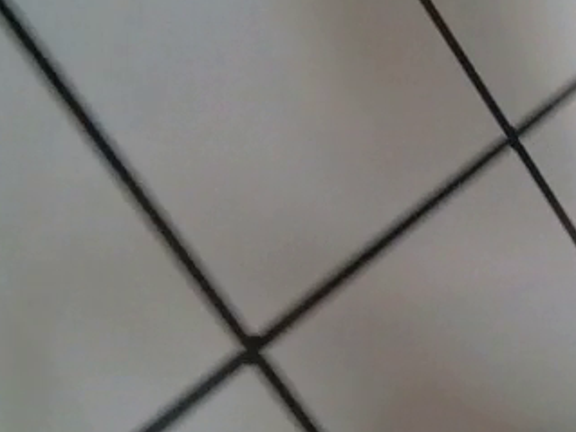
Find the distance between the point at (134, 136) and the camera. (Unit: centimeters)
about 16.1 cm
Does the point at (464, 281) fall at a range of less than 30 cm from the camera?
yes
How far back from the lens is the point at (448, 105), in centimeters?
about 19.6 cm
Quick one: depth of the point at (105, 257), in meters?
about 0.152 m
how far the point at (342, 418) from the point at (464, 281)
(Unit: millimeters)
about 50 mm
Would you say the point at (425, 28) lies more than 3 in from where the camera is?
yes
